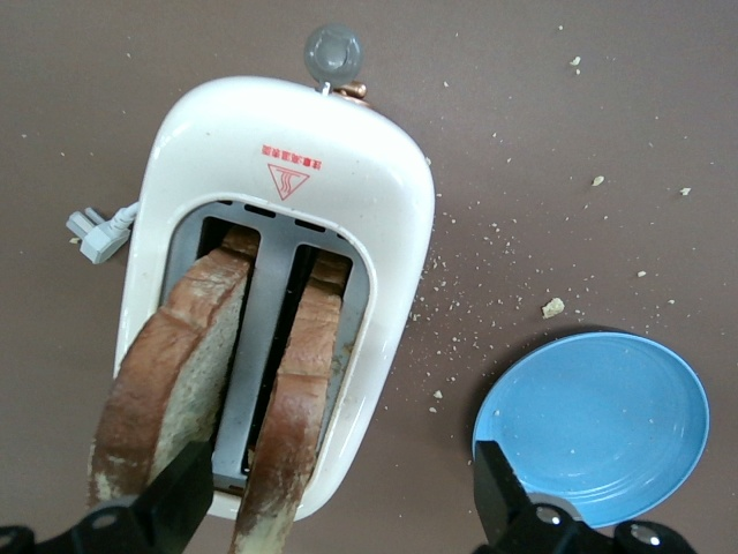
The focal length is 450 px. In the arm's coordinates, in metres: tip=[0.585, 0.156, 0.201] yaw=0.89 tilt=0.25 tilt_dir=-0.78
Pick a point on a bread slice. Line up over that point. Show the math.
Bread slice: at (285, 456)
Where the gripper would land: (353, 381)
Error right in the image ≈ -0.016 m
Error up in the image ≈ 0.017 m, ignoring height (the point only appears below the landing spot because of the viewpoint)
Image right, in the arm's axes = (cos(yaw), sin(yaw)) = (cos(0.89), sin(0.89)) = (0.629, 0.777)
Image up, in the arm's axes = (-sin(yaw), cos(yaw)) = (-0.777, 0.629)
Move = error right × image right + error up × image up = -0.016 × (0.629, 0.777) + 0.017 × (-0.777, 0.629) = (-0.023, -0.002) m
Target = tip + move = (0.585, 0.156) + (-0.023, -0.002) = (0.562, 0.154) m
Distance to move = √((-0.023)² + (-0.002)²) = 0.023 m
Lined up before the move (within 0.02 m)? 0.023 ≥ 0.02, so no
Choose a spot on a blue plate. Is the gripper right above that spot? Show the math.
Blue plate: at (597, 418)
Where the gripper would land: (353, 381)
Error right in the image ≈ 0.203 m
Error up in the image ≈ -0.135 m
Image right, in the arm's axes = (cos(yaw), sin(yaw)) = (cos(0.89), sin(0.89)) = (0.629, 0.777)
Image up, in the arm's axes = (-sin(yaw), cos(yaw)) = (-0.777, 0.629)
Move = error right × image right + error up × image up = 0.203 × (0.629, 0.777) + (-0.135) × (-0.777, 0.629) = (0.233, 0.073) m
Target = tip + move = (0.585, 0.156) + (0.233, 0.073) = (0.818, 0.229) m
Distance to move = √(0.233² + 0.073²) = 0.244 m
Lined up (within 0.02 m)? 0.244 ≥ 0.02, so no
